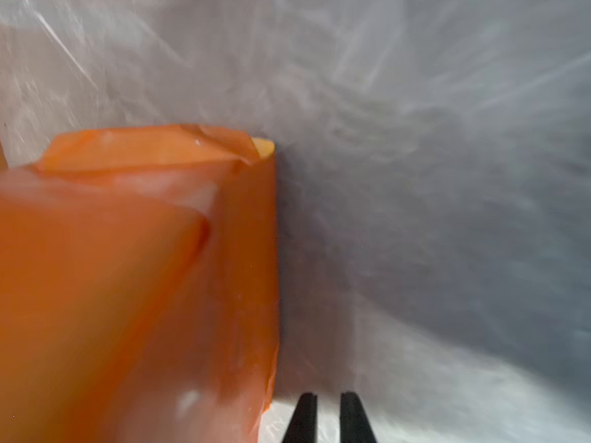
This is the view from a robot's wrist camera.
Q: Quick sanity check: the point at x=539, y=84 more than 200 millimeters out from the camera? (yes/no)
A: No.
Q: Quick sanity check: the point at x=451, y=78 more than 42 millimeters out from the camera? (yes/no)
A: Yes.
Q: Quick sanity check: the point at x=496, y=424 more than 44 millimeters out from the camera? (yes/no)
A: Yes.
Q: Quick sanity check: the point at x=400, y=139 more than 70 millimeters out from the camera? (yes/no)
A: Yes.
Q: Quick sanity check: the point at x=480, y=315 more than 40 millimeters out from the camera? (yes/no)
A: Yes.
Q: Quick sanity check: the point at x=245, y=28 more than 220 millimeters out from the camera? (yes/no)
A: No.
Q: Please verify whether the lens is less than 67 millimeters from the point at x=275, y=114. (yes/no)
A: No.
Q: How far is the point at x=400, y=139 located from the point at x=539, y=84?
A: Roughly 37 millimeters.
